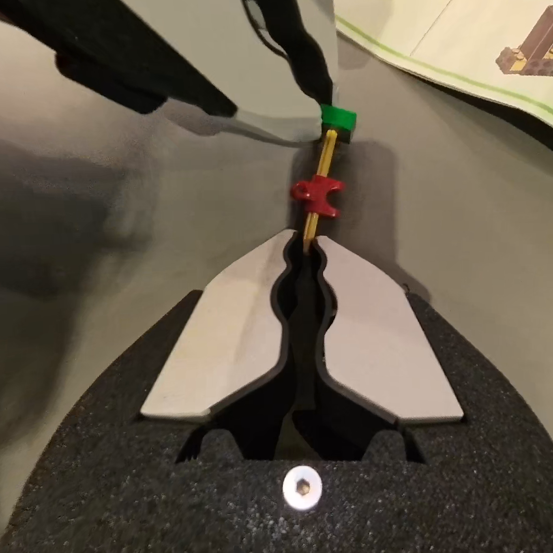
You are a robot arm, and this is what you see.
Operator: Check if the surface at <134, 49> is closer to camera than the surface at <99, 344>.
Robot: Yep.
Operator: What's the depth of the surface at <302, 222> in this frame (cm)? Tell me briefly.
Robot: Roughly 14.7 cm.
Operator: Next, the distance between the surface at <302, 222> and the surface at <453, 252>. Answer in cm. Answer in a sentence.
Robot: It comes to 6.9 cm.
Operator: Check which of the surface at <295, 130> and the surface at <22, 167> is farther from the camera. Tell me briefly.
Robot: The surface at <22, 167>.
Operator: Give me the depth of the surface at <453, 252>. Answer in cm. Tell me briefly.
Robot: Approximately 14.0 cm.
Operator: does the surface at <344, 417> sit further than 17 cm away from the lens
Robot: Nope.
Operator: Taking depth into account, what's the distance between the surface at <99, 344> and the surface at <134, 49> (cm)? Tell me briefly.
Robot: Straight line: 11.8 cm.
